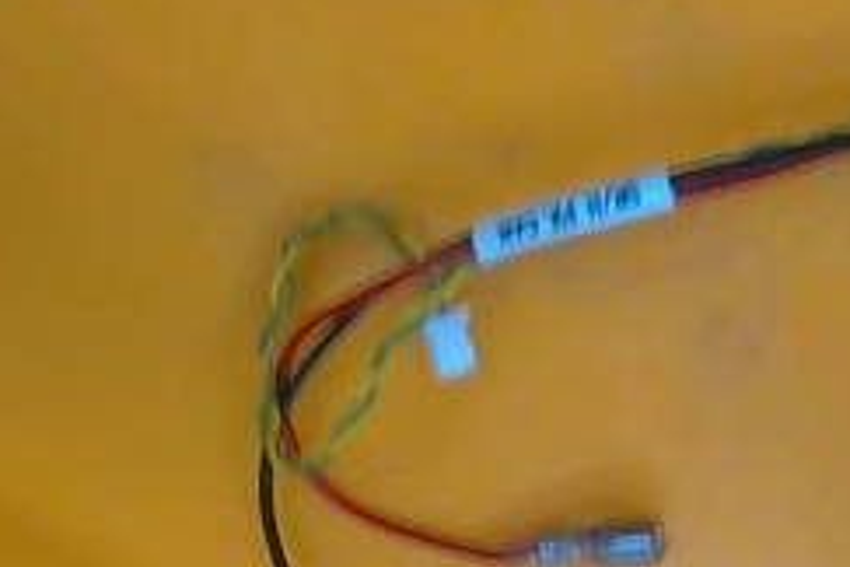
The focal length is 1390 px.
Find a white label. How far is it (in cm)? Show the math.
Location: (652, 194)
Edge pixels: (474, 243), (670, 188)
Span in pixels = sqrt((670 - 474)**2 + (243 - 188)**2) = 204 px
Real span ~ 2.4 cm
Distance from the camera = focal length * real span / span in pixels = 1390 * 2.4 / 204 = 16.4 cm
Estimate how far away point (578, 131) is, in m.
0.164
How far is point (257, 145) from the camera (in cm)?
17.3
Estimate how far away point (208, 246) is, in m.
0.182
